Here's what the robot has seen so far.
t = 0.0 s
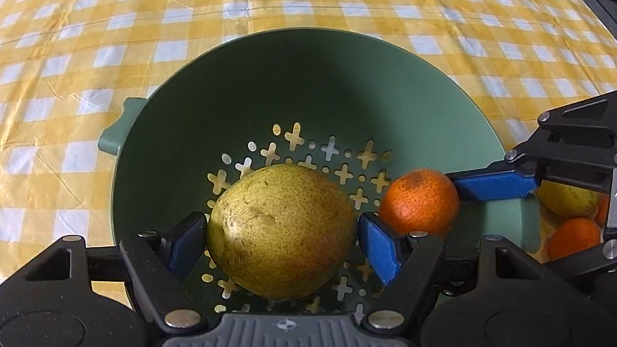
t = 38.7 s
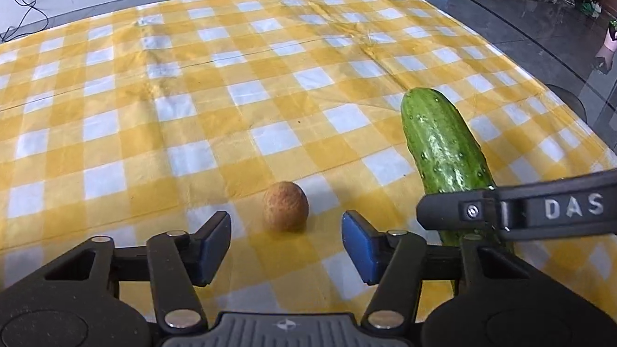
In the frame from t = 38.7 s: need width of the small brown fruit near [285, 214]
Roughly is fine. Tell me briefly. 1 inch, roughly.
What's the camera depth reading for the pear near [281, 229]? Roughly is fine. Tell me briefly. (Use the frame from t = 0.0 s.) 5 inches or so.
